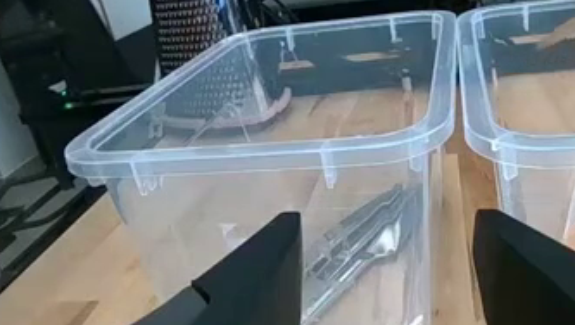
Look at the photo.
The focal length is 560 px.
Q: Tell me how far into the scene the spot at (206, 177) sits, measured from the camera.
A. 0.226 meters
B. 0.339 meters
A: A
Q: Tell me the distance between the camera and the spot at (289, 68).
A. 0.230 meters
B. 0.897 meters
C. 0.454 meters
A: C
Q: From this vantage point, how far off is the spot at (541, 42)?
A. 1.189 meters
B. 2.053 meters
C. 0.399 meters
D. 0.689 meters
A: C
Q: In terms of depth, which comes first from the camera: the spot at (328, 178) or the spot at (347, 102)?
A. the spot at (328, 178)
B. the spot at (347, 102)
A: A
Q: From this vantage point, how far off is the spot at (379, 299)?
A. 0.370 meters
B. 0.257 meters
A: B
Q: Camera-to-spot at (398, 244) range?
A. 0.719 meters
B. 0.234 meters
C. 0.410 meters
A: B
